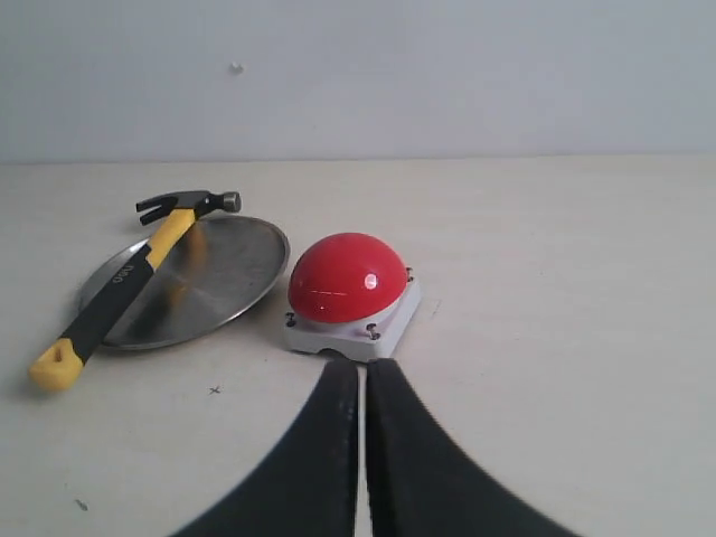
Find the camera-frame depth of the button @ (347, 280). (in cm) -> 39.1
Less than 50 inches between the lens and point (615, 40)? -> yes
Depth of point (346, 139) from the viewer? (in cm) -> 71.3
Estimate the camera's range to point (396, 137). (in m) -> 0.684
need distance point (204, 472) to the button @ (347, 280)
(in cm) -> 15.5
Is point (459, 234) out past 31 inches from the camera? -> no
